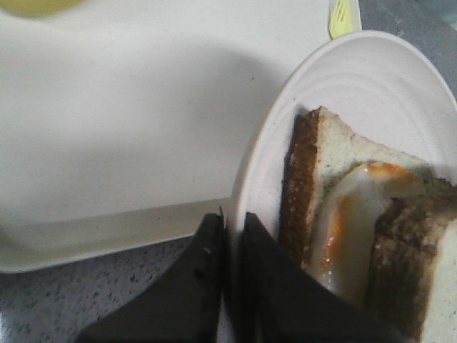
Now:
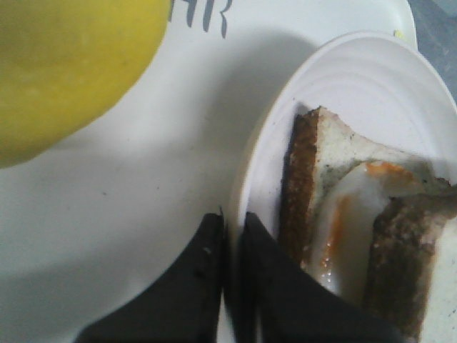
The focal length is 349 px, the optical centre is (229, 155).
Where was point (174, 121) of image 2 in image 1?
[138, 31]
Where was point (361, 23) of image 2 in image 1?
out of view
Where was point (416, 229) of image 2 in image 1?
moved
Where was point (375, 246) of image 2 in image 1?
moved
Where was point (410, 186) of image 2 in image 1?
moved
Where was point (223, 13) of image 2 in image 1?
out of view
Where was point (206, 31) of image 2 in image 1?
out of view
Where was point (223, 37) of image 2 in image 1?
out of view
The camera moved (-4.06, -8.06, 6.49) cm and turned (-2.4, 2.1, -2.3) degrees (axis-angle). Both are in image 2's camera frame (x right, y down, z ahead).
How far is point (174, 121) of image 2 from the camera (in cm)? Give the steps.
In image 1: (138, 31)
Lens distortion: small
With the camera's turn undone = (138, 31) rotated by (2.4, -2.1, 2.3) degrees = (128, 9)
Shift in y = 9 - 121 = -112 px
Pixels from centre = 9 - 155 = -146 px
Depth = (focal length · move down - pixels from centre · move ahead) / shift = (349 · (-8.06) - (-146) · 6.49) / (-112) = (-2812.94 - (-947.54)) / (-112) = -1865.4 / (-112) = 16.7 cm
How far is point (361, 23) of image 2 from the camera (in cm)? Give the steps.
In image 1: out of view, so can't triangulate
Depth by eye ≈ 30.5 cm
